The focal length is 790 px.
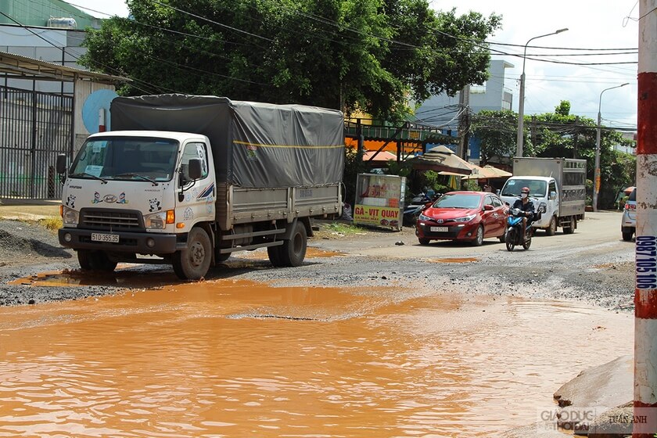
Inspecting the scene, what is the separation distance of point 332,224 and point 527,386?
769 inches

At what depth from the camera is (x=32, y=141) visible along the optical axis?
66.7 ft

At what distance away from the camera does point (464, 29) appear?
113 ft

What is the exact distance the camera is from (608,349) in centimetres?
833

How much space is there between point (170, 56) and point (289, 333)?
2088 cm

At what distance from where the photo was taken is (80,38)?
140ft

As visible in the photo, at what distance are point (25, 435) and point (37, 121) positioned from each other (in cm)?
1668

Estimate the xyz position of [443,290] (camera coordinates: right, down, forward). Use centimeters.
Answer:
(178, 111, 1230)

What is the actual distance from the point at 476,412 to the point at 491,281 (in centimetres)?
739

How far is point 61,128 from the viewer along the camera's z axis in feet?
68.7

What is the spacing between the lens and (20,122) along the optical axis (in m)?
20.1

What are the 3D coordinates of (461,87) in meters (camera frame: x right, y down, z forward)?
(5.86, -5.79, 34.75)

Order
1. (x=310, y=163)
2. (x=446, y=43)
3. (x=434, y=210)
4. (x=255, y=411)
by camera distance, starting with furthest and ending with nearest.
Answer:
(x=446, y=43) > (x=434, y=210) > (x=310, y=163) > (x=255, y=411)

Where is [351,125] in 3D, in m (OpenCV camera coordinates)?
(1.08, -4.36, 36.91)

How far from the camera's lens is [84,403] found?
5.71 m

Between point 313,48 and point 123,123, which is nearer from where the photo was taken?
point 123,123

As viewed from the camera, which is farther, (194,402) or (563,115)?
(563,115)

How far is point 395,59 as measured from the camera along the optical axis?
30.9m

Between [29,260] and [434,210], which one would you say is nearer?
[29,260]

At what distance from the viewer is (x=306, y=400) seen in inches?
241

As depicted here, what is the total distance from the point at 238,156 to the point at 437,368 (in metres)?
7.17

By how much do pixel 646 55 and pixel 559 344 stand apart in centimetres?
529

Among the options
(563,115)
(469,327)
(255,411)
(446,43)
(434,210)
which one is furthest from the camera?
(563,115)
